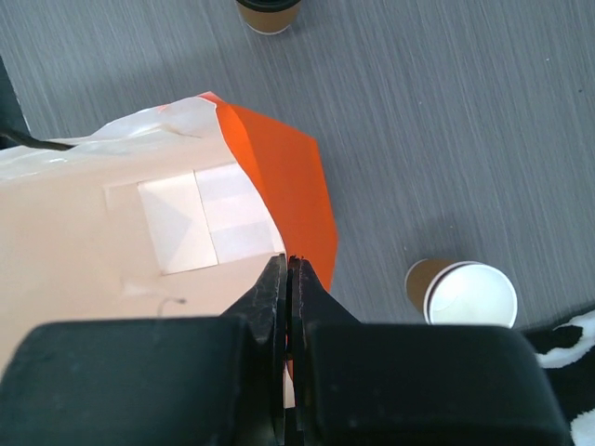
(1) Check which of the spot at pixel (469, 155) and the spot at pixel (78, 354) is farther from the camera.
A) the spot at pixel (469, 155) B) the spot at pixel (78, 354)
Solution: A)
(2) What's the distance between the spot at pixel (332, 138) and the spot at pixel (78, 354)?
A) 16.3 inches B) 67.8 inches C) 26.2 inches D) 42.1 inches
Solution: A)
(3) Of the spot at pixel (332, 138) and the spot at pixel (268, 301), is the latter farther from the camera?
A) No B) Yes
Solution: A)
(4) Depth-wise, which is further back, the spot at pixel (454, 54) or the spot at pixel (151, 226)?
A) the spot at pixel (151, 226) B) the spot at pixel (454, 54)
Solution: B)
